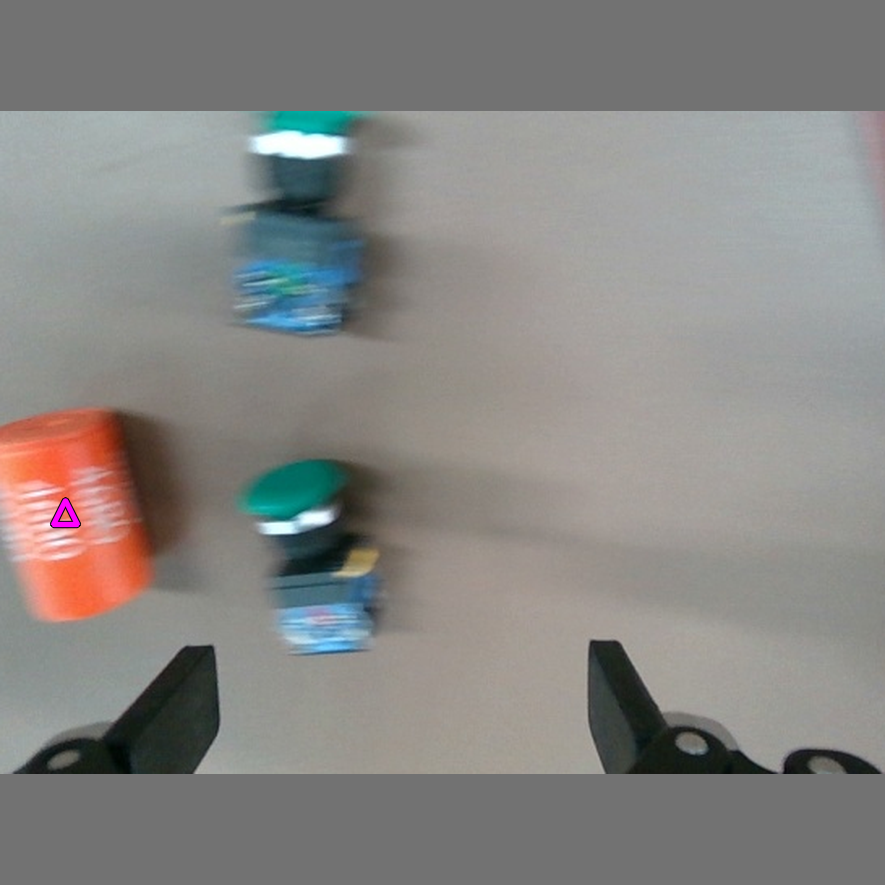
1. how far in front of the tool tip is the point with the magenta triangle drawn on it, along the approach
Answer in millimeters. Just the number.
89
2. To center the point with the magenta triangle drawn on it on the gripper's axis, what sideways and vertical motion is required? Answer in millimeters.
left by 143, up by 17
